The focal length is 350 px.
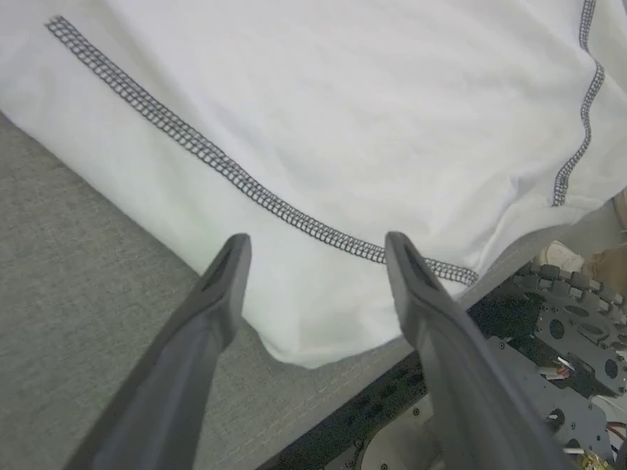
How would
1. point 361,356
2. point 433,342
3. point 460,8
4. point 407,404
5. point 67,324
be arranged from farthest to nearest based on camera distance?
point 407,404
point 460,8
point 361,356
point 67,324
point 433,342

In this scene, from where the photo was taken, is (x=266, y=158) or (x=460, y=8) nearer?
(x=266, y=158)

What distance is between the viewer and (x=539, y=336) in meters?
0.448

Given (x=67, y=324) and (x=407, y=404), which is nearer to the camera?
(x=67, y=324)

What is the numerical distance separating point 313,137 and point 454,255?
100 millimetres

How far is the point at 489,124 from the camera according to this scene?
216mm

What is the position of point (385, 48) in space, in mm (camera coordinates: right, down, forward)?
(41, -107, 195)

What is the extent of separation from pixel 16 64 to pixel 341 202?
0.153 metres

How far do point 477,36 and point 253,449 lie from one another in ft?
0.892

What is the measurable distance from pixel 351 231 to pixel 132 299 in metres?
0.105

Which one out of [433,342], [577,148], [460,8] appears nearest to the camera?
[433,342]

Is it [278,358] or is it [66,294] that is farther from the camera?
[278,358]

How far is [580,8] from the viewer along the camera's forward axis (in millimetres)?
260

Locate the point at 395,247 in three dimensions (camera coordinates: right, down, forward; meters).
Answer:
(0.024, 0.003, 0.102)

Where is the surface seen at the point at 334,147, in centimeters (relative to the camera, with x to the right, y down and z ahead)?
(1.0, -4.6, 17.8)

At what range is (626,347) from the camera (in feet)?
1.578

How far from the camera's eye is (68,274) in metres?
0.136

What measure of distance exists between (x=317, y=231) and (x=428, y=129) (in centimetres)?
9.1

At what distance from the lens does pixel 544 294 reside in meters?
0.477

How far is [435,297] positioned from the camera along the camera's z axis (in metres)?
0.083

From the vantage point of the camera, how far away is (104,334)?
0.140 metres

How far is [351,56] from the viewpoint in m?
0.187

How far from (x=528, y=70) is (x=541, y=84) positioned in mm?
14
